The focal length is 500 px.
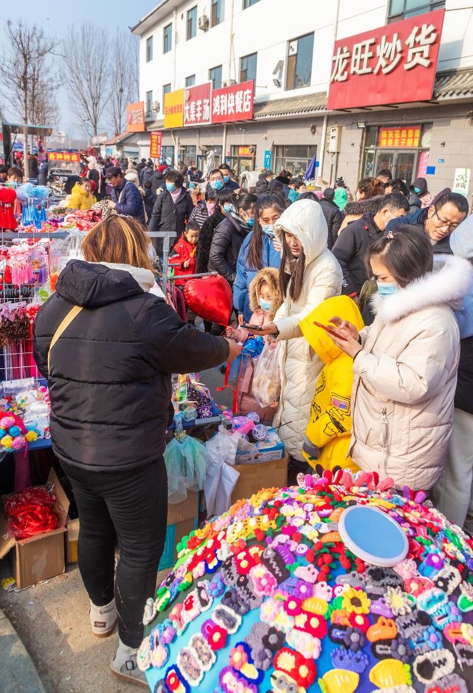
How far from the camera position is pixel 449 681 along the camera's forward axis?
1.03 meters

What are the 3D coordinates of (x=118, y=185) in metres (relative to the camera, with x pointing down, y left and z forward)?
(-2.82, 2.06, 8.75)

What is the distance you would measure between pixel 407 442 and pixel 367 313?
5.81 feet

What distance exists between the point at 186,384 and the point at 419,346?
1522mm

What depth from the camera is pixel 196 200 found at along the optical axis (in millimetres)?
10094

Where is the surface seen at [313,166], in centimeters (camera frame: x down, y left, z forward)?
(-451, -192, 1259)

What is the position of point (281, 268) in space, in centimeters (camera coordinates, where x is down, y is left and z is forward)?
(-49, -29, 319)

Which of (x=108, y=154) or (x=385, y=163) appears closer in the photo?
(x=385, y=163)

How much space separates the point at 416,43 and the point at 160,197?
6.40 meters

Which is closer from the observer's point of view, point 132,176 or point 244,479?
point 244,479

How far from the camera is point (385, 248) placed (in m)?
2.08

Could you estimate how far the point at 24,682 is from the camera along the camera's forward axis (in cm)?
198

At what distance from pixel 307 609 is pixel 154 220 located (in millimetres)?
6940

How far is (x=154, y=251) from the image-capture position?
2396 millimetres

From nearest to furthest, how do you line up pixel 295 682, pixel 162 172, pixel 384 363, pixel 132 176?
pixel 295 682 → pixel 384 363 → pixel 132 176 → pixel 162 172

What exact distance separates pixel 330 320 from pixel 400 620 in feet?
4.72

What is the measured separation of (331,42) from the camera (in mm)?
13641

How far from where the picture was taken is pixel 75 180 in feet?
42.1

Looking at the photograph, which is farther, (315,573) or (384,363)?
(384,363)

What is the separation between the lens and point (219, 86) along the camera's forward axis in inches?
842

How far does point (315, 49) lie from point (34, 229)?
1347 cm

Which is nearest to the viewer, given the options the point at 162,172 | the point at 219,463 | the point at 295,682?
the point at 295,682

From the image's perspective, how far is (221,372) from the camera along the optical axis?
4.81 meters
